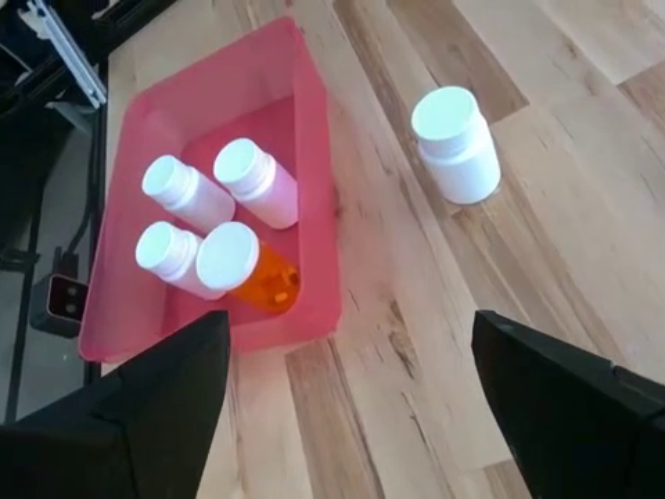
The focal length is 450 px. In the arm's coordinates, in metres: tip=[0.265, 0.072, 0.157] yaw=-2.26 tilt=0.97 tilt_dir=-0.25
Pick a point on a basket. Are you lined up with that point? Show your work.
Basket: at (148, 132)
Going straight down, the gripper lands at: (501, 414)
Offset right in the picture ~ -0.265 m
Offset up in the picture ~ 0.268 m
Picture right, in the arm's axes = (cos(yaw), sin(yaw)) = (cos(-2.26), sin(-2.26)) = (-0.636, -0.772)
Picture up, in the arm's axes = (-sin(yaw), cos(yaw)) = (0.772, -0.636)
Move = offset right * picture right + offset up * picture up = -0.265 * (-0.636, -0.772) + 0.268 * (0.772, -0.636) = (0.375, 0.034) m
New position = tip + move = (0.265, 0.072) + (0.375, 0.034) = (0.640, 0.106) m
Length of the move = sqrt(0.375**2 + 0.034**2) = 0.377 m
Lined up (within 0.02 m)? 0.377 >= 0.02, so no
